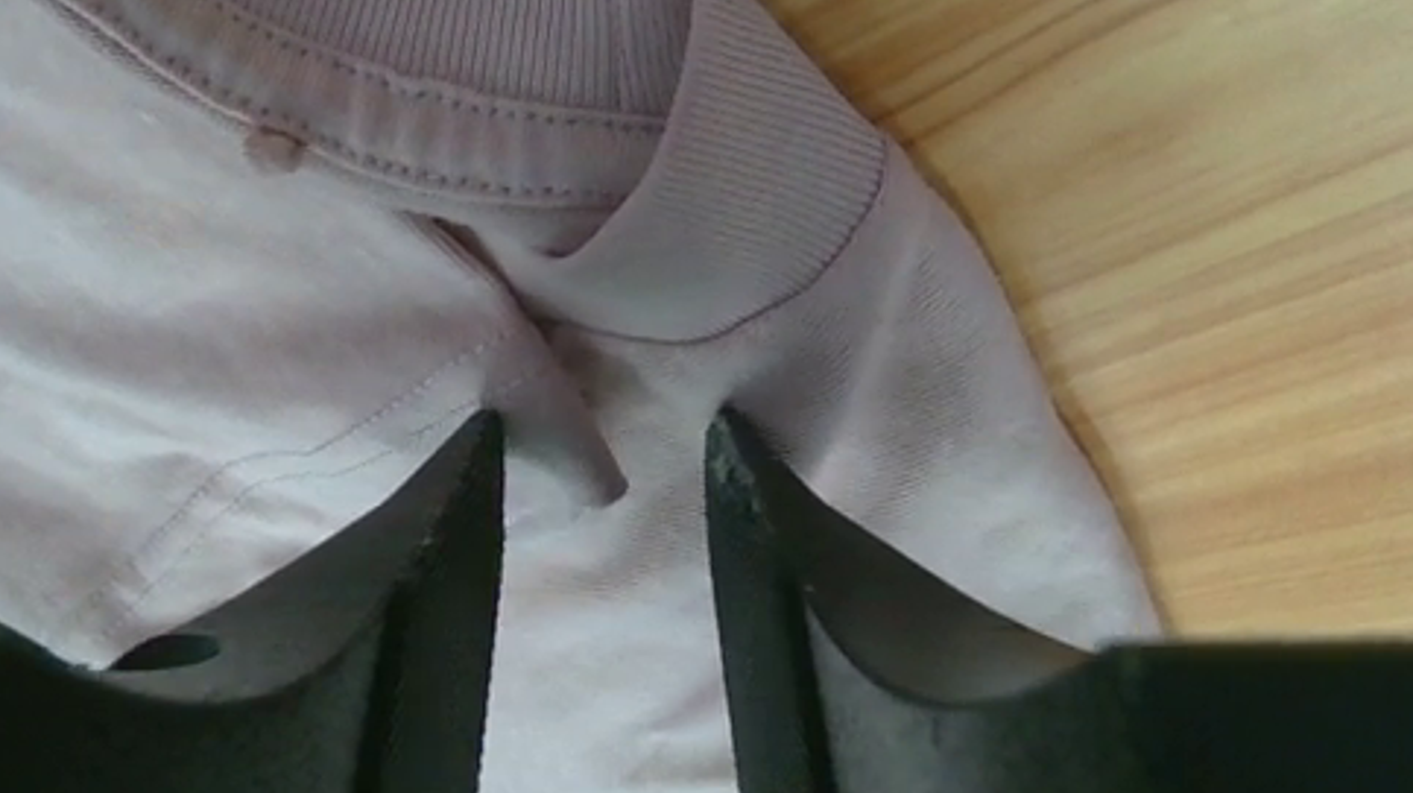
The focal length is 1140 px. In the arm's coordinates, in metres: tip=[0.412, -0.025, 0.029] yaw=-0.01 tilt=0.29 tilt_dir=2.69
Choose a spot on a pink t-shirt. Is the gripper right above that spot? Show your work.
Pink t-shirt: at (147, 171)
Going straight down, the gripper lands at: (619, 406)
Offset right in the picture ≈ -0.062 m
Offset up in the picture ≈ 0.028 m
Picture right, in the arm's axes = (cos(yaw), sin(yaw)) = (cos(-0.01), sin(-0.01)) = (1.000, -0.010)
Picture up, in the arm's axes = (-sin(yaw), cos(yaw)) = (0.010, 1.000)
Move = offset right * picture right + offset up * picture up = -0.062 * (1.000, -0.010) + 0.028 * (0.010, 1.000) = (-0.062, 0.029) m
Goal = tip + move = (0.412, -0.025) + (-0.062, 0.029) = (0.350, 0.004) m
Length of the move = sqrt((-0.062)^2 + 0.029^2) = 0.068 m
Lined up (within 0.02 m)? 0.068 >= 0.02, so no
